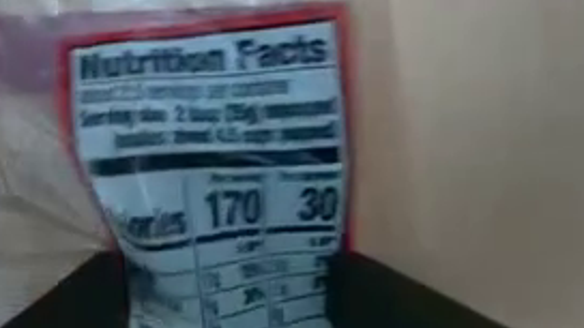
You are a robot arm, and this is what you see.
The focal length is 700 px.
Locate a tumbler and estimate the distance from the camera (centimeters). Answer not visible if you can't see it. not visible
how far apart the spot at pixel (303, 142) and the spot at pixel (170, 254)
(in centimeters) about 2.3 centimetres
